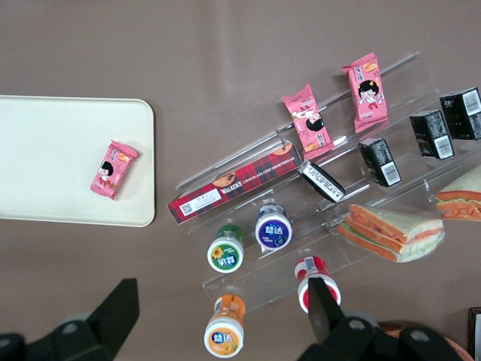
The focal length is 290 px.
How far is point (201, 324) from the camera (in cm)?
65.8
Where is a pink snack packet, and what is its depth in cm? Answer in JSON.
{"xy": [119, 157], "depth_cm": 57.1}
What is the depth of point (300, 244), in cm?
60.2
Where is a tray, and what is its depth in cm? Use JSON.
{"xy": [55, 138], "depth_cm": 60.9}
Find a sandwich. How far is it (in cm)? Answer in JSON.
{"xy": [398, 236], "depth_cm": 34.1}
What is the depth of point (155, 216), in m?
0.623
